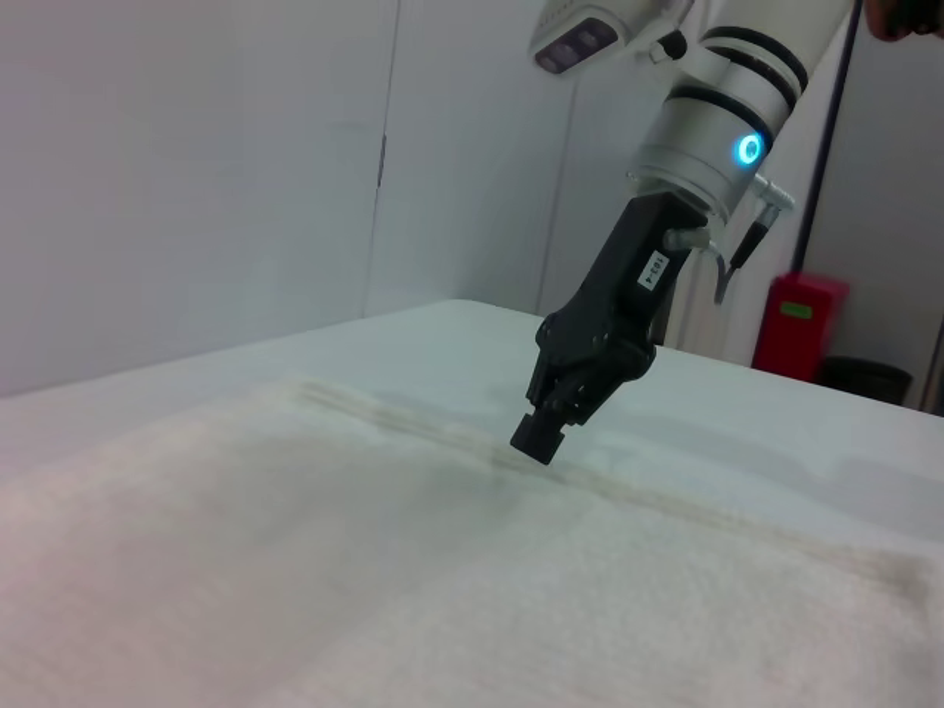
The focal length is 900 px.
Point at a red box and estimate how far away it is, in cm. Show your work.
Location: (804, 303)
Edge pixels: (765, 317), (831, 333)
Size in the image = sqrt((831 - 765)^2 + (333 - 317)^2) = 68 px
True size: about 18.8 cm
Depth = focal length * true size / size in the image = 900 * 18.8 / 68 = 248.8 cm
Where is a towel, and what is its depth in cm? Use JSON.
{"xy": [292, 545], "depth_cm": 38.2}
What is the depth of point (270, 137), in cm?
63.9
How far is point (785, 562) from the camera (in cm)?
43.1
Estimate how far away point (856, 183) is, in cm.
264.1
